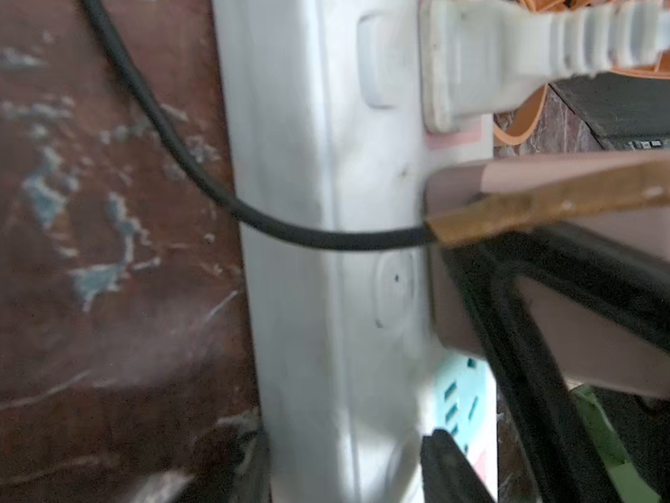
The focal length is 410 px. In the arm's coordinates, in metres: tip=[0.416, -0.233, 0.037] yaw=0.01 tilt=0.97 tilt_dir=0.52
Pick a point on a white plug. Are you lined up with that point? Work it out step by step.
White plug: pixel (497, 49)
Spot straight below the gripper: (343, 446)
Error right in the image ≈ 0.012 m
Error up in the image ≈ 0.081 m
Image right, in the arm's axes = (cos(yaw), sin(yaw)) = (cos(0.01), sin(0.01)) = (1.000, 0.010)
Image up, in the arm's axes = (-sin(yaw), cos(yaw)) = (-0.010, 1.000)
Move = error right * image right + error up * image up = 0.012 * (1.000, 0.010) + 0.081 * (-0.010, 1.000) = (0.011, 0.081) m
Target = tip + move = (0.416, -0.233) + (0.011, 0.081) = (0.427, -0.152) m
Distance to move = sqrt(0.011^2 + 0.081^2) = 0.082 m
Lined up (within 0.02 m)? 0.082 >= 0.02, so no
